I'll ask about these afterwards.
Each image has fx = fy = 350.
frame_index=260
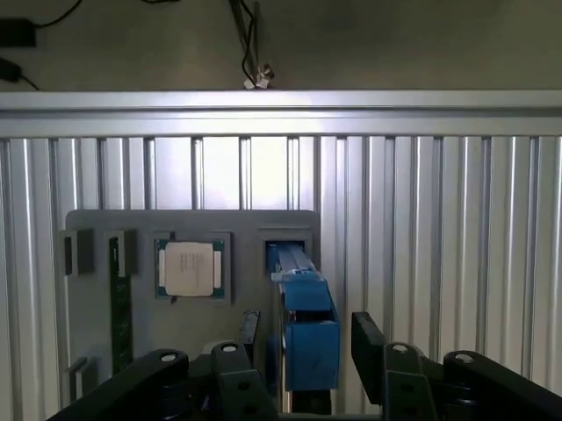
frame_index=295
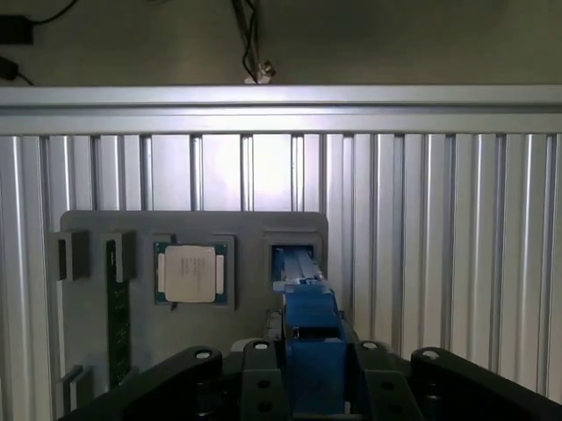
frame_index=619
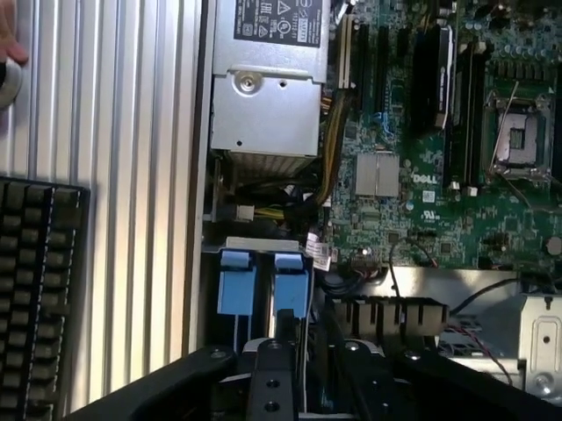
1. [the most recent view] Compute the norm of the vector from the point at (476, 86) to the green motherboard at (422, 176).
around 11.1 cm
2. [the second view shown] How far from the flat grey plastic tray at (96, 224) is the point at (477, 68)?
around 120.4 cm
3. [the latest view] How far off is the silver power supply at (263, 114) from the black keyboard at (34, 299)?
around 29.0 cm
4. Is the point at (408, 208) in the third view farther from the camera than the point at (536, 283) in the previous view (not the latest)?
yes
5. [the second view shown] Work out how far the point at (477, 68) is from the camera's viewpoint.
around 107.3 cm
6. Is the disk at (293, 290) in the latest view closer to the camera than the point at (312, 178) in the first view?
yes
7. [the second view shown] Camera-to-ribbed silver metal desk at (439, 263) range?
around 27.4 cm
